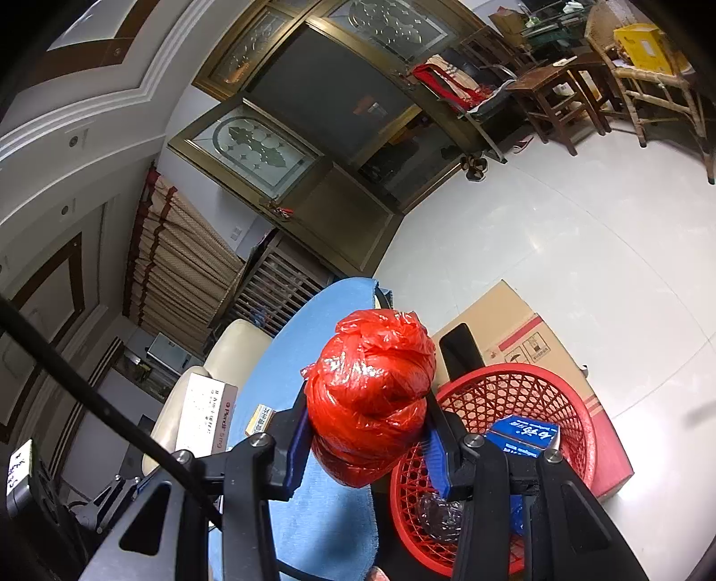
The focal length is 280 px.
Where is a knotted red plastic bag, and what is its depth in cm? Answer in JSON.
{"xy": [369, 382], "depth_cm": 8.7}
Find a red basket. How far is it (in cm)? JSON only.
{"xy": [488, 394], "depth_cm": 31.7}
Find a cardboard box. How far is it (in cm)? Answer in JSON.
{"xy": [207, 412], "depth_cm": 16.6}
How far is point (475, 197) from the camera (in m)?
1.73
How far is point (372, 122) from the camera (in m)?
2.13
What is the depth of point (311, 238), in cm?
206.5
